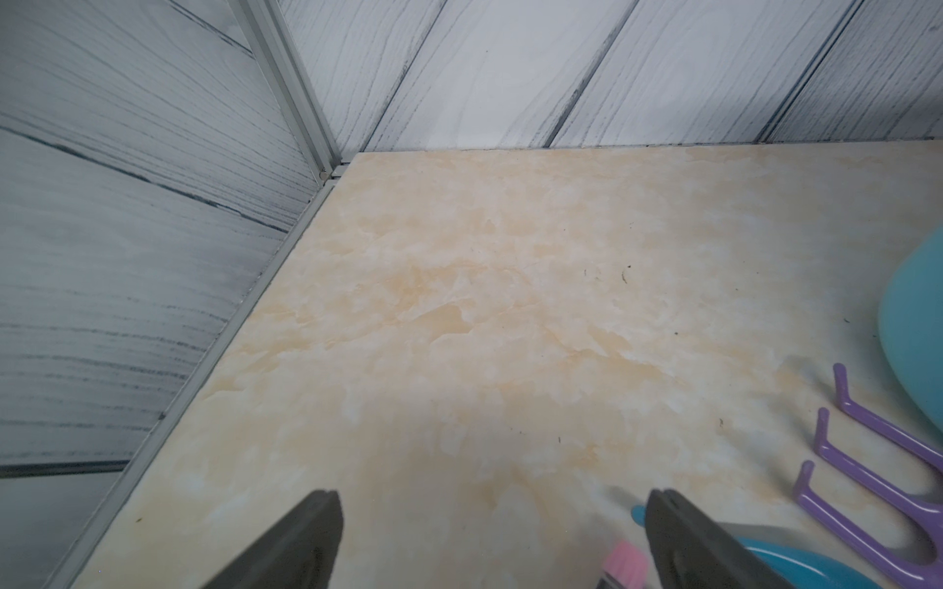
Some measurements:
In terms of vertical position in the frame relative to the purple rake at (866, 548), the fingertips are further up.
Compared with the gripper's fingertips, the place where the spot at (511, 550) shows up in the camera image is lower.
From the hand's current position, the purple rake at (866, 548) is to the right.
